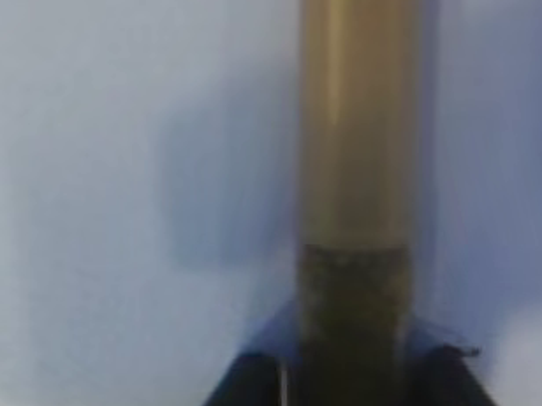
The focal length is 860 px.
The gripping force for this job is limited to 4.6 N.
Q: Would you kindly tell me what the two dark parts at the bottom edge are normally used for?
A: Gripping objects
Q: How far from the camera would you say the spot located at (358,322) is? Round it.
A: 4 in
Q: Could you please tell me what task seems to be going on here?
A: Handling a brownish cylindrical object
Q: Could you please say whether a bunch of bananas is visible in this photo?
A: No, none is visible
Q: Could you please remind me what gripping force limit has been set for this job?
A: 4.6 N
